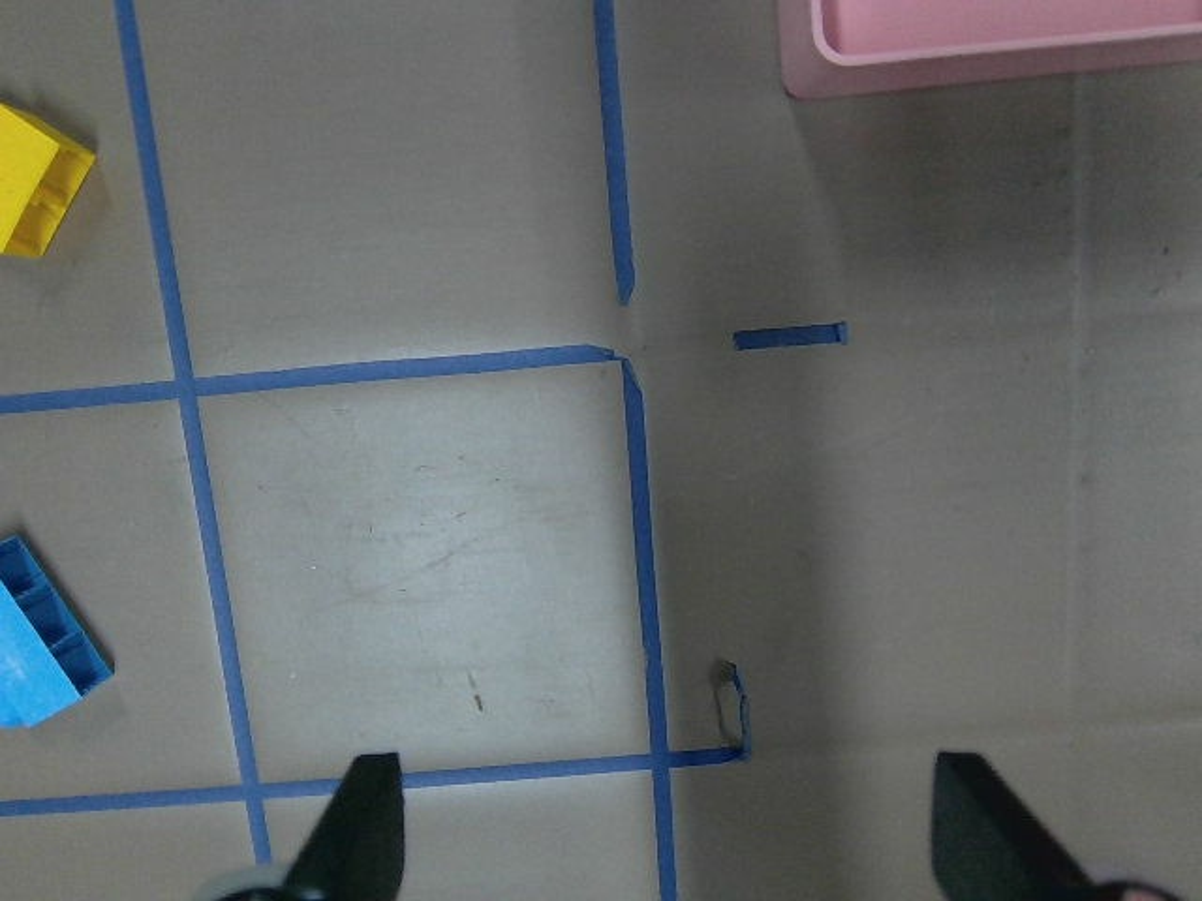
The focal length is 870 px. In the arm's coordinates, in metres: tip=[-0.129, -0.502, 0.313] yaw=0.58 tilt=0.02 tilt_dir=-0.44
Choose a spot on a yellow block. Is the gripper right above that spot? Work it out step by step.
Yellow block: pixel (44, 164)
Where the gripper would land: (626, 482)
Gap right in the picture ≈ -0.280 m
Gap up in the picture ≈ 0.169 m
Picture right, in the arm's axes = (cos(yaw), sin(yaw)) = (cos(0.58), sin(0.58)) = (0.836, 0.548)
Picture up, in the arm's axes = (-sin(yaw), cos(yaw)) = (-0.548, 0.836)
Move = gap right × picture right + gap up × picture up = -0.280 × (0.836, 0.548) + 0.169 × (-0.548, 0.836) = (-0.327, -0.012) m
Target = tip + move = (-0.129, -0.502) + (-0.327, -0.012) = (-0.456, -0.514) m
Distance to move = √((-0.327)² + (-0.012)²) = 0.327 m
Lined up (within 0.02 m)? 0.327 ≥ 0.02, so no
